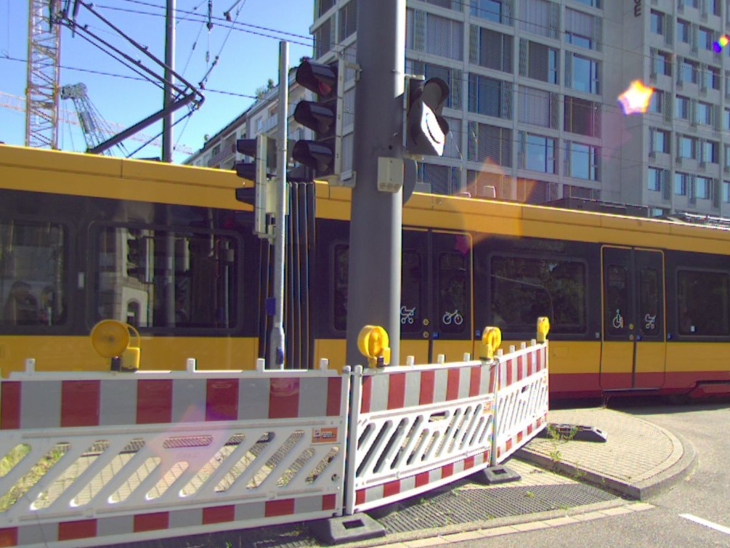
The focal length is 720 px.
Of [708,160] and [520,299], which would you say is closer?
[520,299]

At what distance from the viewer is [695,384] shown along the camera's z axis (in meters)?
13.1

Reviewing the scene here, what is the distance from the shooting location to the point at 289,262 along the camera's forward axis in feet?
37.4

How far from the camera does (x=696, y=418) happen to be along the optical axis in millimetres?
10159

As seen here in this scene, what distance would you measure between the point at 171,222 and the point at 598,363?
7.35 m

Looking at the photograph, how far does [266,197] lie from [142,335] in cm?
225

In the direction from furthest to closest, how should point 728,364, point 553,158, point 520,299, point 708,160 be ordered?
point 708,160
point 553,158
point 728,364
point 520,299

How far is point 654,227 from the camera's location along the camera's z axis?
1273 cm

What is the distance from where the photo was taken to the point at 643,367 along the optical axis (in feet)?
41.0

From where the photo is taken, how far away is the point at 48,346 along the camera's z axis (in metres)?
8.28

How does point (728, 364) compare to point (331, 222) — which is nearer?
point (331, 222)

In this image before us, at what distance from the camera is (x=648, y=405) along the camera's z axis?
37.8 feet

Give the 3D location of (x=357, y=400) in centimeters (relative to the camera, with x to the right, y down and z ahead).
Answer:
(-6, 85, 497)

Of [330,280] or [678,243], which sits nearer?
[330,280]

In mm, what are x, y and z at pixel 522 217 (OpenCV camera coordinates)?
(2524, -862, 11485)

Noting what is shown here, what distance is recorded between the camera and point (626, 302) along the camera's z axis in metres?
12.3

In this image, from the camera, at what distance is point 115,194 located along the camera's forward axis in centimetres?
878

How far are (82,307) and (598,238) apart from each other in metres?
8.22

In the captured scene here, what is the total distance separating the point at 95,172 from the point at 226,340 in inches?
100

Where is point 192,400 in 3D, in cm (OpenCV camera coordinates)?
(-103, 72, 426)

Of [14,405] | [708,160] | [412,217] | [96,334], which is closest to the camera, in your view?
[14,405]

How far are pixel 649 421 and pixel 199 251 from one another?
19.9 ft

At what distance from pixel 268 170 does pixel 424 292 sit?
2821 mm
